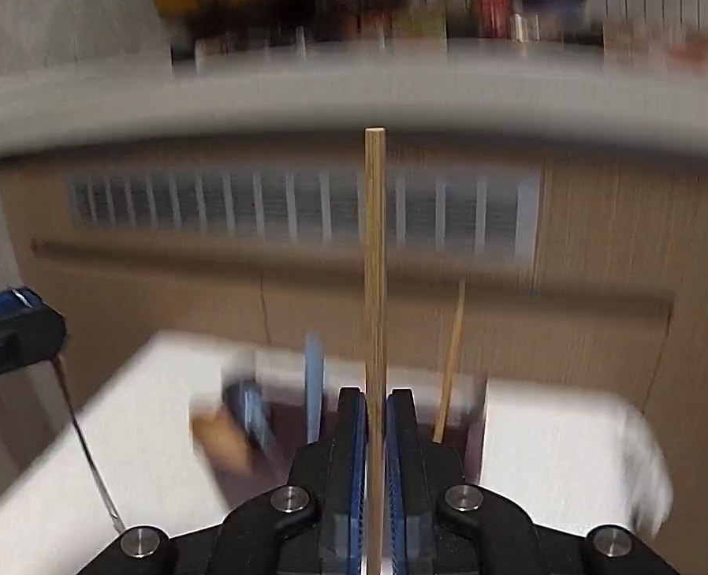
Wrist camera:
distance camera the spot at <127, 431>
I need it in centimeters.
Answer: 45.1 cm.
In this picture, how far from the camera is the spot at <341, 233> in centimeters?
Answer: 47.7 cm.
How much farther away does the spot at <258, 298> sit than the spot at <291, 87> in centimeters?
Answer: 14.6 cm.
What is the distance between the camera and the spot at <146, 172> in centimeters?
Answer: 52.0 cm.
